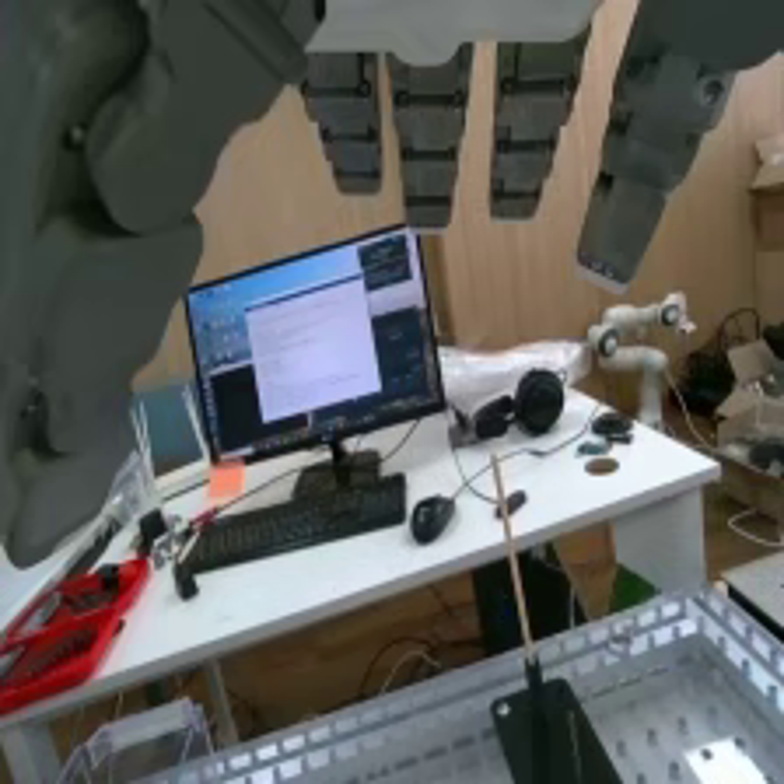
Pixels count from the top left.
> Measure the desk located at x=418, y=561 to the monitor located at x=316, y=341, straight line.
46.0 cm
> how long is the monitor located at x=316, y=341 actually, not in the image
51.9 cm
